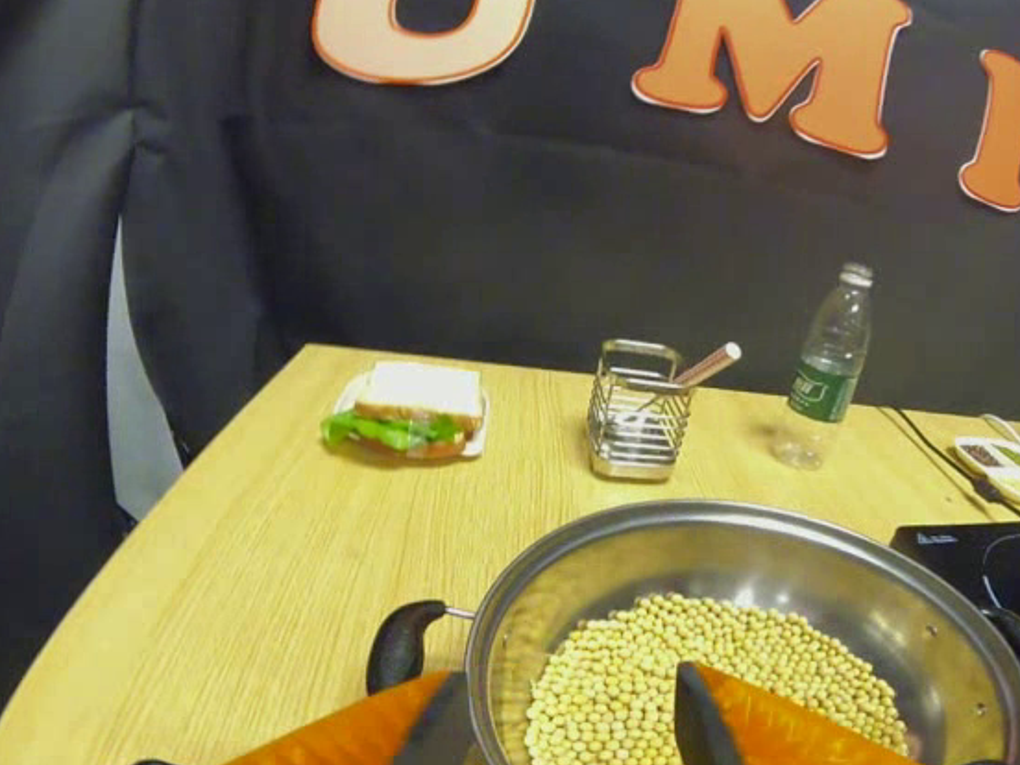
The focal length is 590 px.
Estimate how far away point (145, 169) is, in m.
0.547
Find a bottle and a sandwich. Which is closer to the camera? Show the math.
Bottle: pixel (821, 392), depth ~ 52.4 cm
Sandwich: pixel (418, 407), depth ~ 44.5 cm
Depths: 44.5 < 52.4
Closer to the camera: sandwich
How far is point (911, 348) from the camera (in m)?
0.792
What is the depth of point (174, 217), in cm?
60.0
